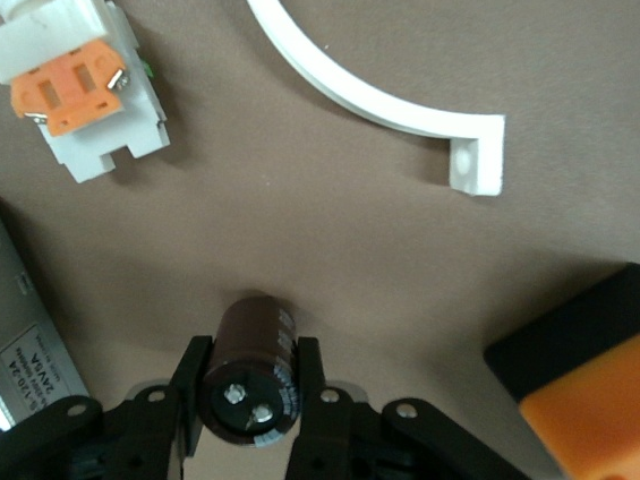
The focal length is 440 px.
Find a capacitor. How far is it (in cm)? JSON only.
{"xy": [250, 374], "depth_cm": 12.4}
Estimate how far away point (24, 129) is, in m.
0.156
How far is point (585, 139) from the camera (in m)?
0.153
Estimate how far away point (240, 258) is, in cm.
16.5
